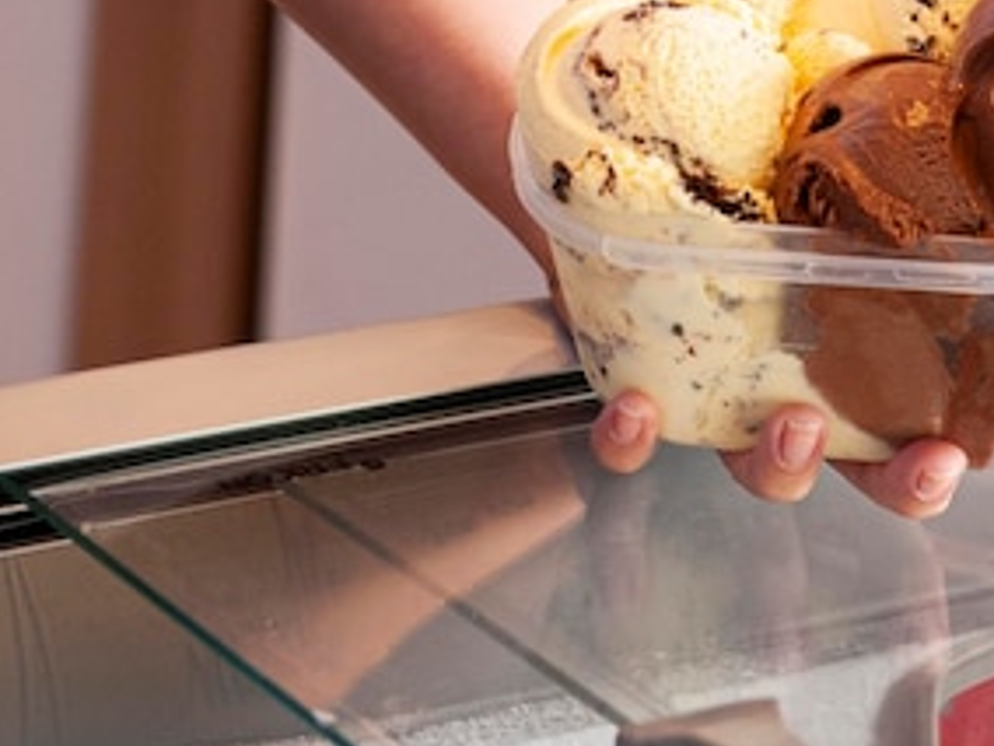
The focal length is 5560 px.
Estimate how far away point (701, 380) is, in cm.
115.8
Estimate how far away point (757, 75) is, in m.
1.181
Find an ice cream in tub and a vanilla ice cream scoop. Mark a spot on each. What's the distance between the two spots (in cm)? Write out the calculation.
Ice cream in tub: pixel (901, 173), depth ≈ 114.0 cm
Vanilla ice cream scoop: pixel (656, 106), depth ≈ 116.1 cm
Difference across the image ≈ 5.2 cm
Depth difference = 116.1 - 114.0 = 2.1 cm
Total distance = √(difference across the image² + depth difference²) = √(5.2² + 2.1²) = 5.6 cm
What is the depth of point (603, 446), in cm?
117.9
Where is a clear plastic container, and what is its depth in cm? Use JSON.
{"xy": [918, 316], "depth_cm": 114.1}
